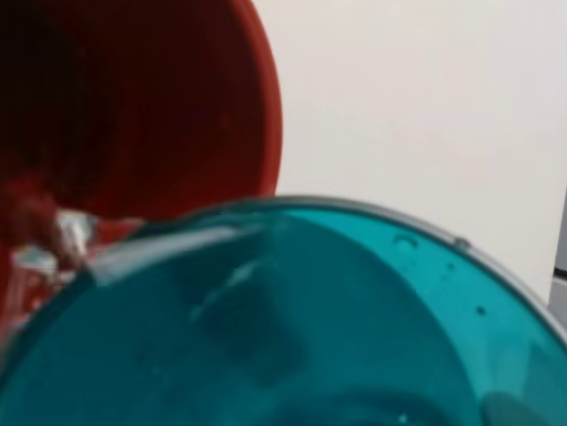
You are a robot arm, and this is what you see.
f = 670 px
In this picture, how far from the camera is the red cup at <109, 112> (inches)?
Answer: 6.9 inches
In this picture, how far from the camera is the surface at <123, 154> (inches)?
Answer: 6.8 inches
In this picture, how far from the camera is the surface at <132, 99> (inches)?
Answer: 6.6 inches
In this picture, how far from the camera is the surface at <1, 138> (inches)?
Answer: 6.7 inches
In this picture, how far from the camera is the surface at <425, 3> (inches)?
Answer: 9.4 inches
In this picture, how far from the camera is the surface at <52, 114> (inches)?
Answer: 6.9 inches
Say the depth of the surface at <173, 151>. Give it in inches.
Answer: 6.0 inches
